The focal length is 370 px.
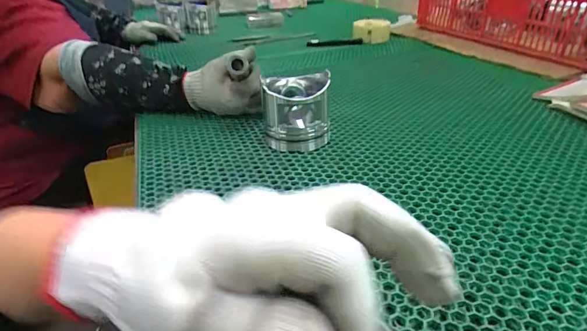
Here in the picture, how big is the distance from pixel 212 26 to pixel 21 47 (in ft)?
1.71

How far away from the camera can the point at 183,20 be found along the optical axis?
3.426 feet

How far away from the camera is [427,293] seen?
5.40 inches

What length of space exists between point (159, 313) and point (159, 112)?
517mm

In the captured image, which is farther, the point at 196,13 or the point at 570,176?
the point at 196,13

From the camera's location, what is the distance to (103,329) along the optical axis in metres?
0.98

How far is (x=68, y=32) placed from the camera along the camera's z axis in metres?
0.62

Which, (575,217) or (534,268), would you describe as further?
(575,217)

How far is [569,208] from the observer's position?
0.37 meters

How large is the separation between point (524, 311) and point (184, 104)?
19.58 inches

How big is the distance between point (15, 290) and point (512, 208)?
15.90 inches

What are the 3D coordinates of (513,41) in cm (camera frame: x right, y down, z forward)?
(49.9, -28.1, 85.0)

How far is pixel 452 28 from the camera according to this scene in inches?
39.47

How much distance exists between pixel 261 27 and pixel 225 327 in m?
1.19

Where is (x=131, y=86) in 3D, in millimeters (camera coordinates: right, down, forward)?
(-248, -121, 573)

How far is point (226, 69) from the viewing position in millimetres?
506

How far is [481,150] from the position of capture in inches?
18.55

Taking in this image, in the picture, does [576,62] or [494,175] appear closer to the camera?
[494,175]

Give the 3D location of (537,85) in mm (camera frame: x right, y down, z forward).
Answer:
(431, -142, 661)

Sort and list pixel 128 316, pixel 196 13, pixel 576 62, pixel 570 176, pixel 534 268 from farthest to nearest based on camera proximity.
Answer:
pixel 196 13 → pixel 576 62 → pixel 570 176 → pixel 534 268 → pixel 128 316

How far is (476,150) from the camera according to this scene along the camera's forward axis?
47.1 centimetres

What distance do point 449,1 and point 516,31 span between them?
26.9 centimetres

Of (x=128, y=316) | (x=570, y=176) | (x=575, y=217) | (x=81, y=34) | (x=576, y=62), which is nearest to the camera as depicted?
(x=128, y=316)
